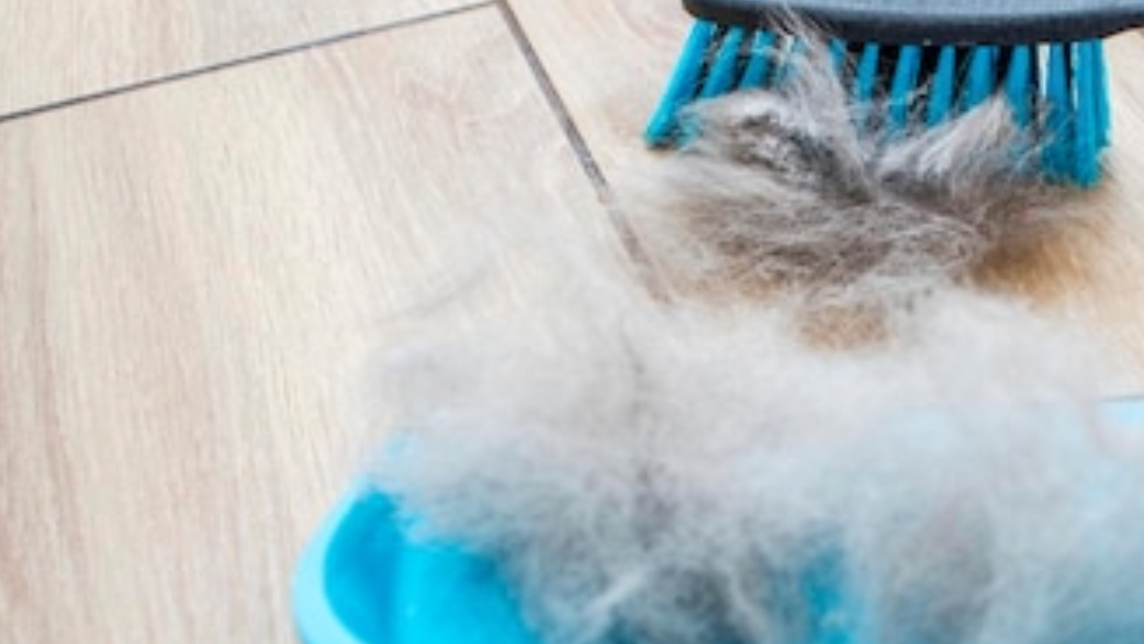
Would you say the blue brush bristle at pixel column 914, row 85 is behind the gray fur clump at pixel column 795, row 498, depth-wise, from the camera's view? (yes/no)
Yes

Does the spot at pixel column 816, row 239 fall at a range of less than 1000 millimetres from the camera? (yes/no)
Yes

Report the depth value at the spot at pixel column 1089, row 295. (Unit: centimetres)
Around 67.2 centimetres.

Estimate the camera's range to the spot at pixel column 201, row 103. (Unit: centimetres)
Somewhere near 73.9 centimetres.

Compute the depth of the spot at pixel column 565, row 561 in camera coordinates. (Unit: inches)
20.3 inches from the camera.

